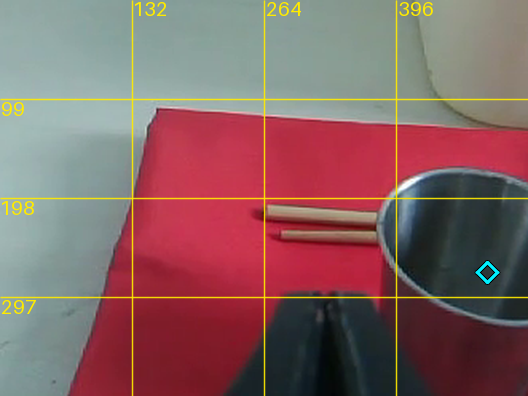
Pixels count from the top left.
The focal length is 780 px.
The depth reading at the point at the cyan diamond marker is 13in.
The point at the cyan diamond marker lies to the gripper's right.
